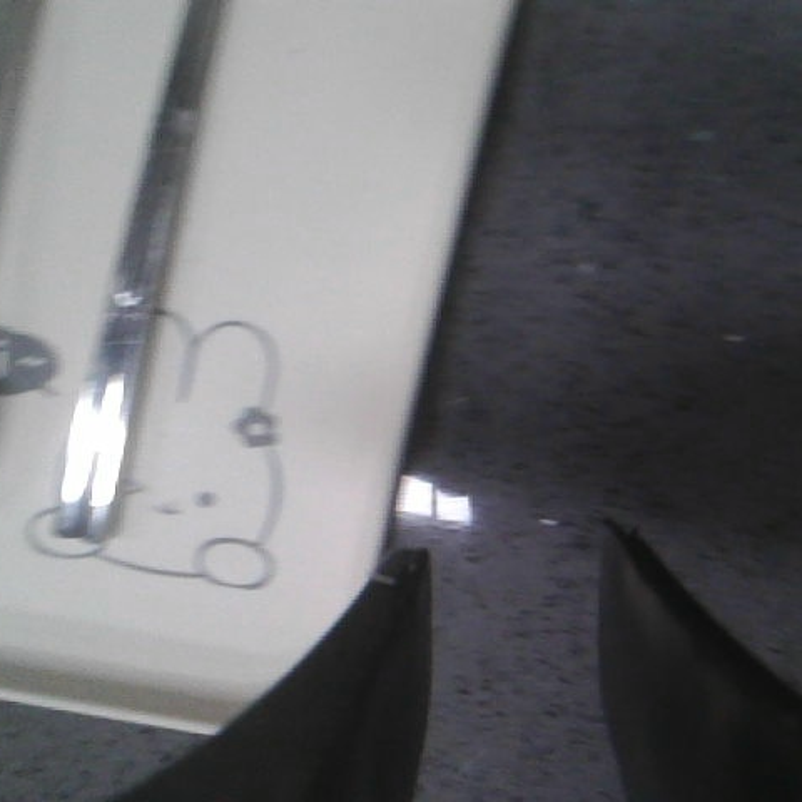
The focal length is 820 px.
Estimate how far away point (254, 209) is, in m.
0.218
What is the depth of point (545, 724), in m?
0.232
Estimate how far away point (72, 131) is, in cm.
21.6
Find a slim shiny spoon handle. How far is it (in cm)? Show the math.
Position in the image: (99, 433)
Opposite edges: (117, 262), (166, 273)
Apparent size = √((166 - 117)² + (273 - 262)²) = 50 px
Actual size ≈ 1.3 cm
Distance from the camera = focal length · actual size / apparent size = 820 · 1.3 / 50 = 21.3 cm
